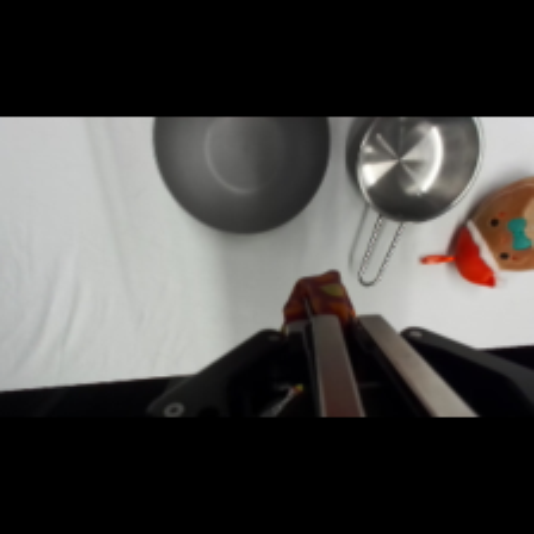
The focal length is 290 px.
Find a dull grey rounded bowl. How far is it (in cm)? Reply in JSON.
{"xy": [239, 175], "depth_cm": 34.9}
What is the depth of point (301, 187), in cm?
32.7
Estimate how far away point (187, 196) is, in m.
0.32
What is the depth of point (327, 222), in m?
0.38
